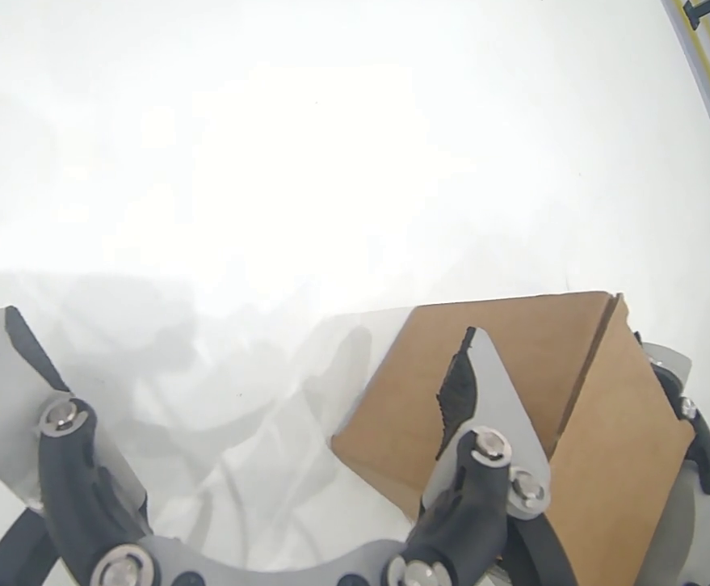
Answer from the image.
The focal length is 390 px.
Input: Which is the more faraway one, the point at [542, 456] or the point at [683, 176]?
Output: The point at [683, 176] is further.
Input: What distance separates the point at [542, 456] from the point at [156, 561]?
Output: That's roughly 0.084 m.
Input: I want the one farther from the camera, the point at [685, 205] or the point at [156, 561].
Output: It would be the point at [685, 205].
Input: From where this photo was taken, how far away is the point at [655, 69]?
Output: The depth is 0.342 m.
